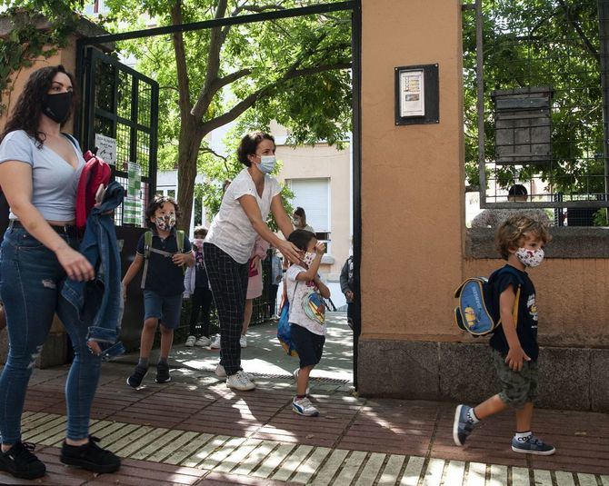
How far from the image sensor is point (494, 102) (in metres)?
5.26

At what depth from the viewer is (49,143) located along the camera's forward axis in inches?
131

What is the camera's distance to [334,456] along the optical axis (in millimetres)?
3551

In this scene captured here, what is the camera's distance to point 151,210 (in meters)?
5.48

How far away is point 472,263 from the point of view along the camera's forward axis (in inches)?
193

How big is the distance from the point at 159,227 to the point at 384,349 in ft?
7.30

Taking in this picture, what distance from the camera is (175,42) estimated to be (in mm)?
10945

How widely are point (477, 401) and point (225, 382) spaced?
2.13 meters

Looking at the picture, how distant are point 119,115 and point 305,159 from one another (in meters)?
19.1

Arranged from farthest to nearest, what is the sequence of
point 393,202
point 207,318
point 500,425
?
point 207,318, point 393,202, point 500,425

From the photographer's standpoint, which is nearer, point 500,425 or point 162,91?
point 500,425

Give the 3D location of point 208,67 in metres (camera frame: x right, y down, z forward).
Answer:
(-1.80, -3.29, 11.55)

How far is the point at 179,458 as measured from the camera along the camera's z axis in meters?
3.52

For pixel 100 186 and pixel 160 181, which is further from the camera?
pixel 160 181

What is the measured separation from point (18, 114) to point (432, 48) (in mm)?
3202

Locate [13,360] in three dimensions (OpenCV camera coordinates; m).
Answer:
(-1.50, 0.60, 3.17)

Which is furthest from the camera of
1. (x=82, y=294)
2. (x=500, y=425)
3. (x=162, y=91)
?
(x=162, y=91)

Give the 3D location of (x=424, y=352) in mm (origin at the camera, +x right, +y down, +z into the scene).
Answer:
(940, 852, 4816)

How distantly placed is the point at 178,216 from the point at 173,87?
9.42 metres

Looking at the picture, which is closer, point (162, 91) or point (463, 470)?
point (463, 470)

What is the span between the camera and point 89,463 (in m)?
3.25

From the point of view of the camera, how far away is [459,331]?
4824 mm

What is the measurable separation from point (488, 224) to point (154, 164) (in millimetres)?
3970
